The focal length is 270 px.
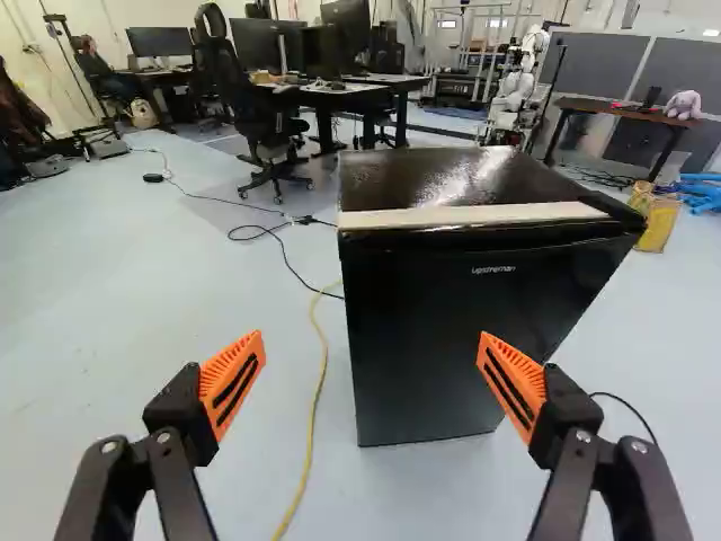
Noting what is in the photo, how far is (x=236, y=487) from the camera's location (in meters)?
0.78

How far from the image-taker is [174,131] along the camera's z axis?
13.752 ft

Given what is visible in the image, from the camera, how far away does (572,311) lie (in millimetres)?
501

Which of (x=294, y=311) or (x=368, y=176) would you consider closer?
(x=368, y=176)

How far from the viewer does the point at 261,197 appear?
2.31 m

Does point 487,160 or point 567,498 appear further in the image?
point 487,160

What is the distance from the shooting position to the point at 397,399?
663 millimetres

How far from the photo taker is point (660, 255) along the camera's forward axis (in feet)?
5.58

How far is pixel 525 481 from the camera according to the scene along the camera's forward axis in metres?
0.79

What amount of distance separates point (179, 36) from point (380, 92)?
3665 millimetres

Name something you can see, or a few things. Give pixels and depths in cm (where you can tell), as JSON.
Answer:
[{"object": "pale strip", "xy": [473, 215], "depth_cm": 40.7}, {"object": "small upright fridge", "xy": [451, 327], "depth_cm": 49.3}, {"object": "yellow cable", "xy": [313, 418]}]

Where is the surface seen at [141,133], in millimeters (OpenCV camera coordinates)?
(-3673, -2378, 4173)

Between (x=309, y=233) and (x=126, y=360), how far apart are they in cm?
116.4

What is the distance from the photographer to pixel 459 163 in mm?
581

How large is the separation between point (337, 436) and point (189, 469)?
90.7 centimetres

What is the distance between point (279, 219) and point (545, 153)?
8.801 ft

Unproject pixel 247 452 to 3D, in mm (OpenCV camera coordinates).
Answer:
(-396, 540, 847)

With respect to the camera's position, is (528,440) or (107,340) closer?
(528,440)
